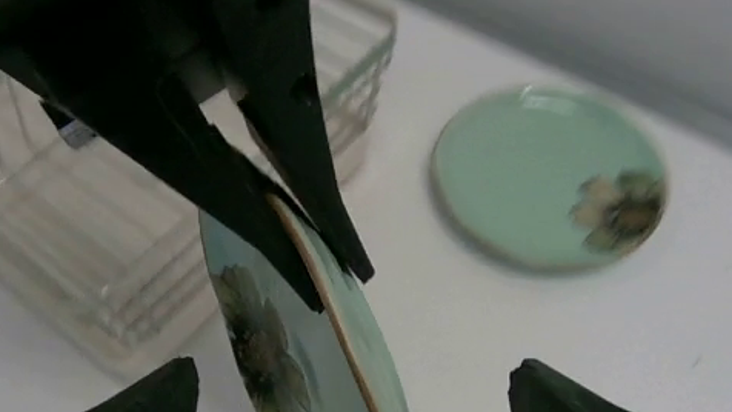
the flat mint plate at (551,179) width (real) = 8 inches.
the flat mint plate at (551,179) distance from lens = 21 inches.
